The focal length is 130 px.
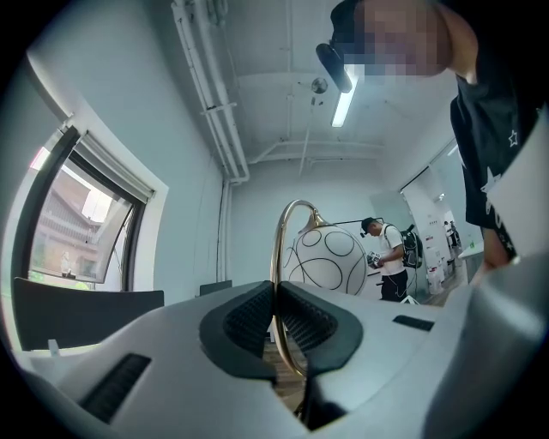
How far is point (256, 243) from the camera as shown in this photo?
208.1 cm

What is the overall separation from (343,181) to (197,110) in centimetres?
284.9

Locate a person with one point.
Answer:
(390, 255)

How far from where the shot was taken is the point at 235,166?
6.553 feet

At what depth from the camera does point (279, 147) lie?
2489 mm

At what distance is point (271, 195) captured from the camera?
2.41 metres

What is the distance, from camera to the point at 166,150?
798mm

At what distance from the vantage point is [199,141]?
4.319ft

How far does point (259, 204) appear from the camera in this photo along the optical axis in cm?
234.0

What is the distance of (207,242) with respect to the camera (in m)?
1.46

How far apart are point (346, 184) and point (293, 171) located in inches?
45.89

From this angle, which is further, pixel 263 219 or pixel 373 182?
pixel 373 182

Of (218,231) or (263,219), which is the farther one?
(263,219)

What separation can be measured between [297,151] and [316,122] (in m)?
0.69

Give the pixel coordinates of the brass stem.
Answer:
(276,272)

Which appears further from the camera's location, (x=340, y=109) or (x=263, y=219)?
(x=263, y=219)

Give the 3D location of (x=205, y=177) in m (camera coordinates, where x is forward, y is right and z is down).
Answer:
(1.504, -0.885, -0.542)

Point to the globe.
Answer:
(326, 261)

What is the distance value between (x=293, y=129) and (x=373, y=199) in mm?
2222

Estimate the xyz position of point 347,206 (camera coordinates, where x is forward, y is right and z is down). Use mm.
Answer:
(2350, 1449, -273)
